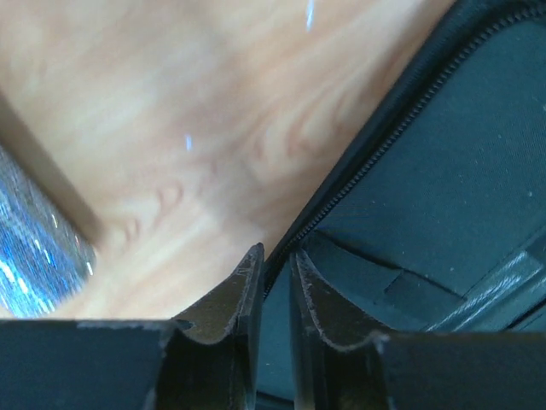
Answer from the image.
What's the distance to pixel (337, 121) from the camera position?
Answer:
137 millimetres
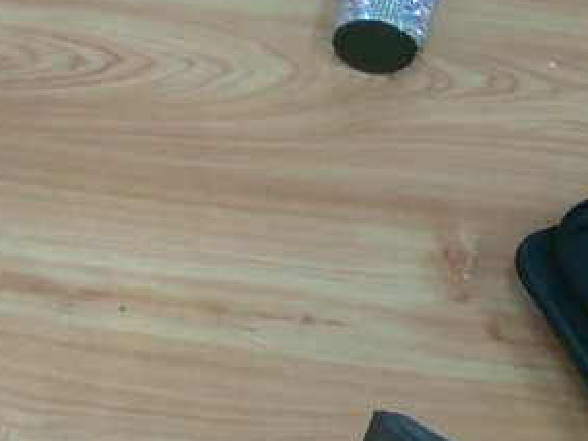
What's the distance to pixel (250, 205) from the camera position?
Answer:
405 millimetres
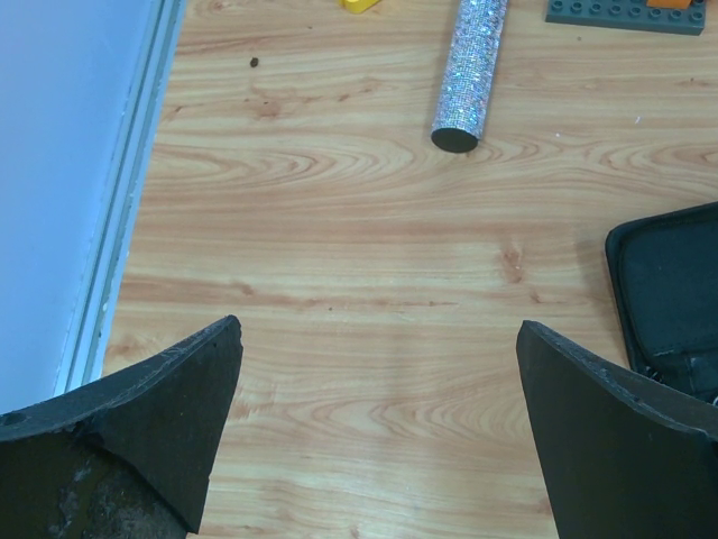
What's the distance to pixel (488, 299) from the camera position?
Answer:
357 millimetres
